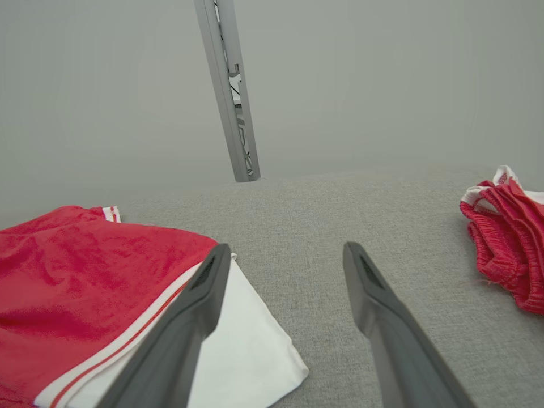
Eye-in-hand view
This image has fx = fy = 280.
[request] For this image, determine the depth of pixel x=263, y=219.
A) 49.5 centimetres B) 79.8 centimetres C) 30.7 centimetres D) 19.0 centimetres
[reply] C) 30.7 centimetres
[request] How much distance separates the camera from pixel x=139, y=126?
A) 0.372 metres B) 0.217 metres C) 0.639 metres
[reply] C) 0.639 metres
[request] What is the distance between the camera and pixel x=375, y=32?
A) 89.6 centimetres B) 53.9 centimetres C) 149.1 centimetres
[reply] B) 53.9 centimetres
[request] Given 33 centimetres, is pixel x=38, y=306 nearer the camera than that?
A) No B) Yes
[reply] B) Yes
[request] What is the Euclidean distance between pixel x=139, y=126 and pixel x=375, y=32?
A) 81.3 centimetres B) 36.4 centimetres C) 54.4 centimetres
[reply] C) 54.4 centimetres
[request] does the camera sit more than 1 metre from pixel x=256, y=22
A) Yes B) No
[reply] B) No
